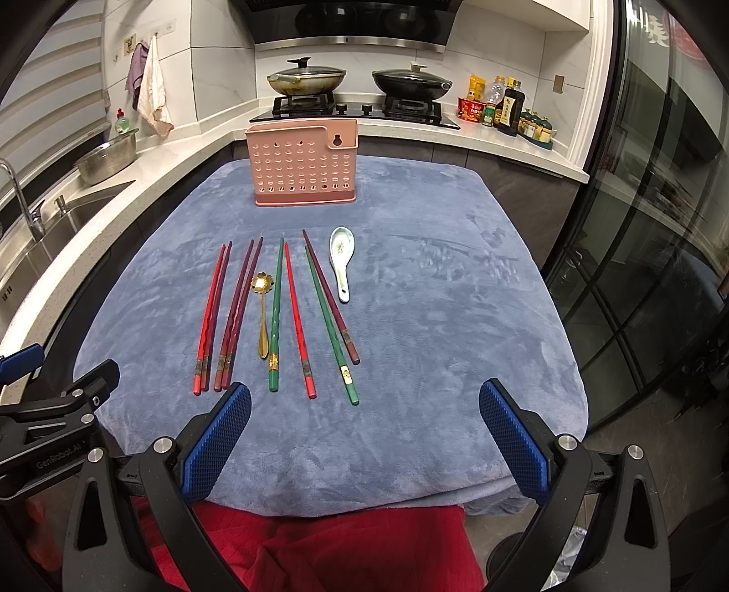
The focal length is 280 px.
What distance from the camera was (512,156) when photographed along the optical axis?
773 mm

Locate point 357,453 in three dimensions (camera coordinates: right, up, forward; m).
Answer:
(-0.008, -0.125, 0.216)

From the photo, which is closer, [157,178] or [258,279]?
[258,279]

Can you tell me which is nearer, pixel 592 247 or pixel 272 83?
pixel 272 83

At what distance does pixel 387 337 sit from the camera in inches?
11.74

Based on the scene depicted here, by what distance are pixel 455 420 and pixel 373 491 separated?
99mm

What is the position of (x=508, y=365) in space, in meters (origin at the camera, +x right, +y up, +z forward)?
(0.155, -0.065, 0.278)

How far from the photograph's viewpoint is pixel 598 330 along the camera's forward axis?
82.3 centimetres

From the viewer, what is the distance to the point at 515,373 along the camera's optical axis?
0.889ft

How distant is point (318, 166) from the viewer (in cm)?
42.5

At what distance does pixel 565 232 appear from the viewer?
38.81 inches

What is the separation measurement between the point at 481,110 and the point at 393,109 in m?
0.440

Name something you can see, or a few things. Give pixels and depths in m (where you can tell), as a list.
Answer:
- gold spoon (263, 315): 0.311 m
- white ceramic spoon (341, 261): 0.370 m
- pink perforated utensil holder (303, 166): 0.421 m
- glass door (659, 227)
- blue cloth (432, 319): 0.316 m

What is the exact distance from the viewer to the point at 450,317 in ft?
1.049

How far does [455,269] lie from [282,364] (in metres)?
0.257

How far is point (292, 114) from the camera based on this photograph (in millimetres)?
856

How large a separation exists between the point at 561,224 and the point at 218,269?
1232 millimetres

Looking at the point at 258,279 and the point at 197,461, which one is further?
the point at 258,279
